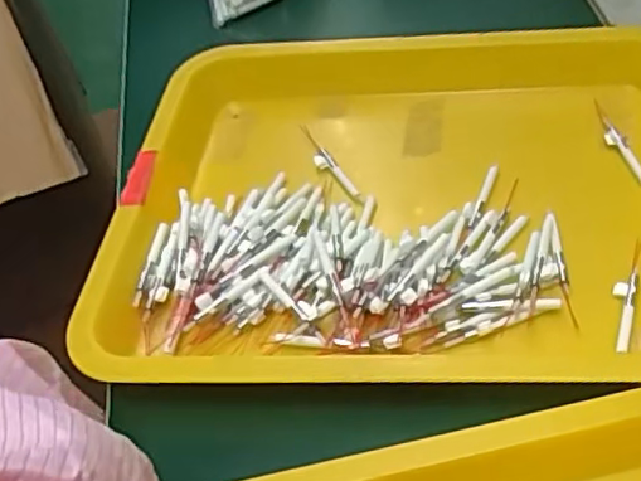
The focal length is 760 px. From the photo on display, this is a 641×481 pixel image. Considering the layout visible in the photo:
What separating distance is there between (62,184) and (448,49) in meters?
0.330

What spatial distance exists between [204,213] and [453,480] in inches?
8.90

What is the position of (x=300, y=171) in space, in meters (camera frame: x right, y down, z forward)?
(-0.010, -0.042, 0.488)

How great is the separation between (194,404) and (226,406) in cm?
1.5

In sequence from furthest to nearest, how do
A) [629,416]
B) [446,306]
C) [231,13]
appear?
[231,13] → [446,306] → [629,416]

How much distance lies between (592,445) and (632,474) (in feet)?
0.076

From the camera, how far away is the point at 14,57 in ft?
2.070

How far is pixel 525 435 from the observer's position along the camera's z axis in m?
0.311

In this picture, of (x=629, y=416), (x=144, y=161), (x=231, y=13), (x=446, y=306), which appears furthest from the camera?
(x=231, y=13)

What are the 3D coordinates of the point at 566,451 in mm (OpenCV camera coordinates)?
(106, 91, 311)

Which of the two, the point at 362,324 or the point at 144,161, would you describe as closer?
the point at 362,324

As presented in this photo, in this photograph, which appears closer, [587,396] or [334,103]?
[587,396]

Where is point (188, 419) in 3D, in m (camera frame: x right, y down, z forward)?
(-0.063, 0.089, 0.381)

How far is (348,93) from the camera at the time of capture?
1.737ft

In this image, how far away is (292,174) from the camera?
19.19 inches

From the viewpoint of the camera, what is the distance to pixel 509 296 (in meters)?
0.380

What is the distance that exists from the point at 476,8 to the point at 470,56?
141 mm

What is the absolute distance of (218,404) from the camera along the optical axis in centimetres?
37.8

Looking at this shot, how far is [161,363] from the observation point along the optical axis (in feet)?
1.227

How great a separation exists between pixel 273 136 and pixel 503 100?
0.154m

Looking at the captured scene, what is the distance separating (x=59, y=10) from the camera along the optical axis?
1653mm

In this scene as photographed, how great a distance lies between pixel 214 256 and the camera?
432 millimetres

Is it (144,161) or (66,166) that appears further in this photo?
(66,166)
